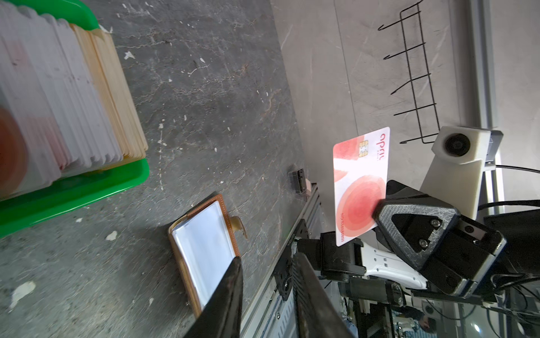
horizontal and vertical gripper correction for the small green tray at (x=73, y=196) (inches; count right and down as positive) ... (-5, -1)
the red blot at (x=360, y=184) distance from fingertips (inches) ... 4
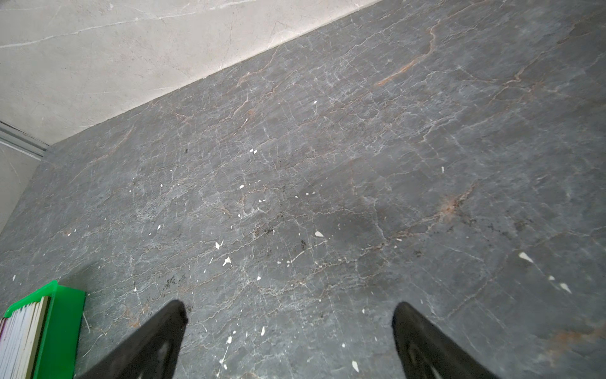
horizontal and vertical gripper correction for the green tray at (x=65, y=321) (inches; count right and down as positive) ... (-11, +7)
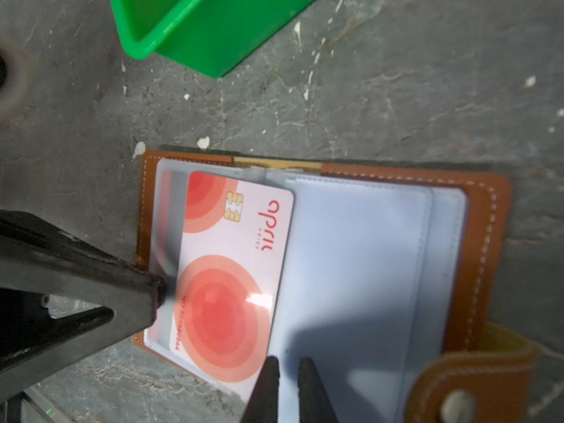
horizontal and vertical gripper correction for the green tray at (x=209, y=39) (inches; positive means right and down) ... (-1, -4)
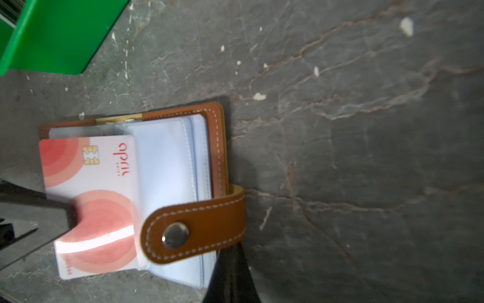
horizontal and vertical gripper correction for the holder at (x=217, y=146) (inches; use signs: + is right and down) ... (+0, -2)
